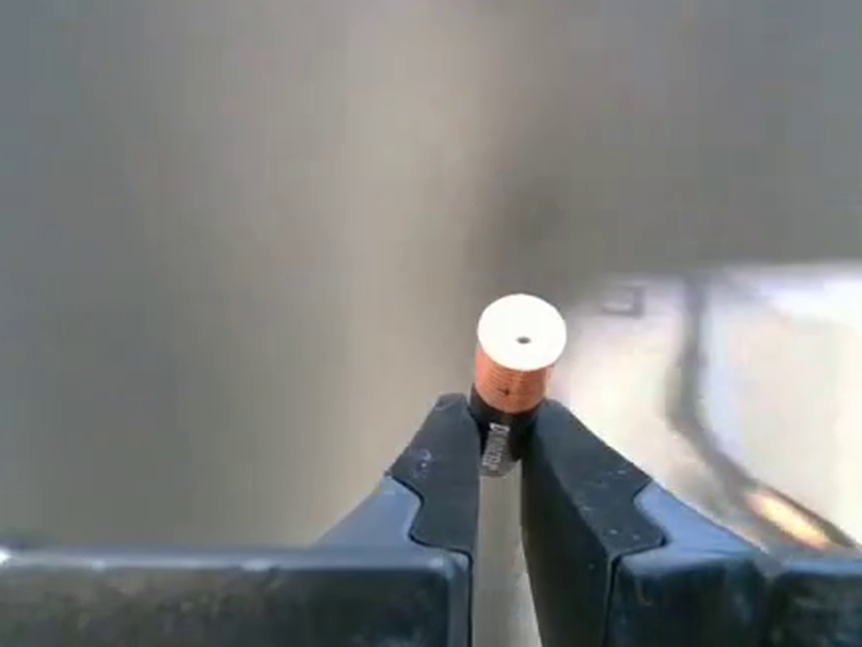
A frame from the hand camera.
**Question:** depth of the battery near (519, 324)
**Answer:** 8.5 cm

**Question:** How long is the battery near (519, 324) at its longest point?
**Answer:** 2.5 cm

